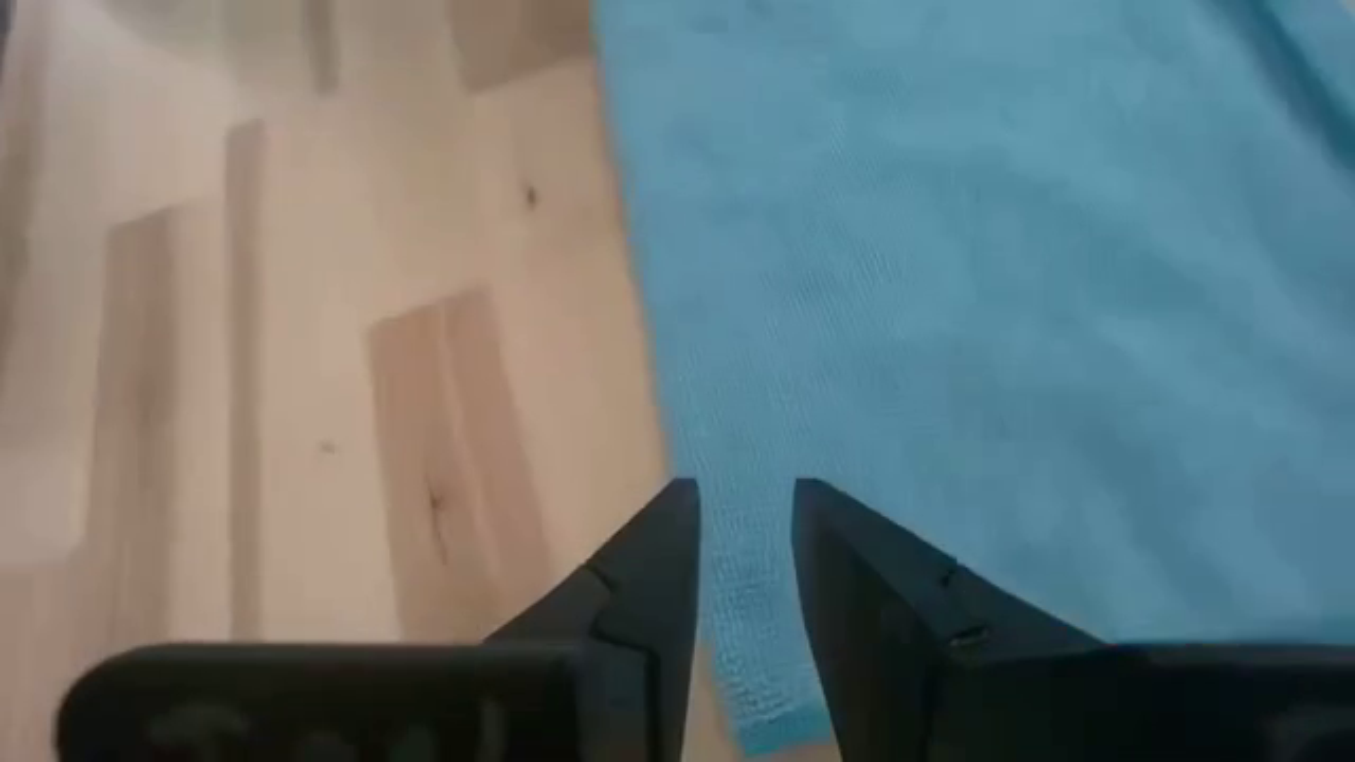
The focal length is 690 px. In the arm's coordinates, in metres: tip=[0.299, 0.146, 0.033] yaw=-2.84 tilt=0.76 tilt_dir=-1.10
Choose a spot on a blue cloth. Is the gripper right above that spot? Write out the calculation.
Blue cloth: at (739, 509)
Going straight down, the gripper lands at: (757, 544)
Error right in the image ~ -0.004 m
Error up in the image ~ 0.008 m
Image right, in the arm's axes = (cos(yaw), sin(yaw)) = (cos(-2.84), sin(-2.84)) = (-0.955, -0.297)
Image up, in the arm's axes = (-sin(yaw), cos(yaw)) = (0.297, -0.955)
Move = error right * image right + error up * image up = -0.004 * (-0.955, -0.297) + 0.008 * (0.297, -0.955) = (0.006, -0.006) m
Target = tip + move = (0.299, 0.146) + (0.006, -0.006) = (0.305, 0.140) m
Distance to move = sqrt(0.006**2 + (-0.006)**2) = 0.008 m
Lined up (within 0.02 m)? 0.008 < 0.02, so yes
